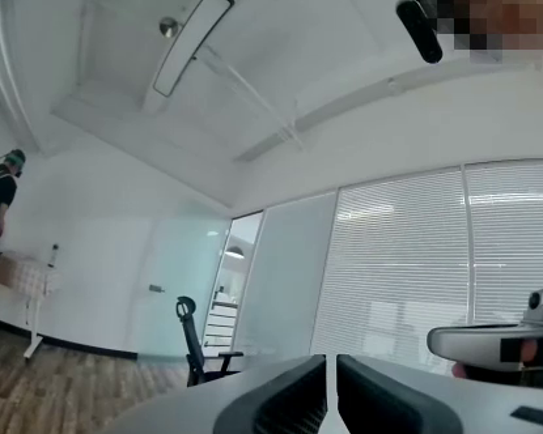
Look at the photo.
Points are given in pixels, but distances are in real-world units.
From the point at (378, 330) to the point at (416, 317) it is 0.27 m.
The distance from the point at (325, 218) to the point at (157, 305) is 2.46 m.
Comparing the point at (472, 103) with the point at (157, 305), the object at greater depth is the point at (157, 305).
